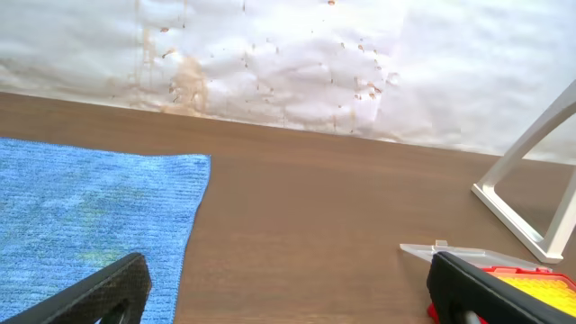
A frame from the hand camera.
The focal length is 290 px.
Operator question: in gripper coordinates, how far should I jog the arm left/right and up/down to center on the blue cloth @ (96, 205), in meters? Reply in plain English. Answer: You'd move 0.230 m left and 0.121 m down.
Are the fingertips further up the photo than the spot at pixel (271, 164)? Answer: No.
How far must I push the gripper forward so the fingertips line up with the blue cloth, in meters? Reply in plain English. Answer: Close to 0.196 m.
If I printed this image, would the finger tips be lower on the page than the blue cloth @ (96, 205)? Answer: Yes.
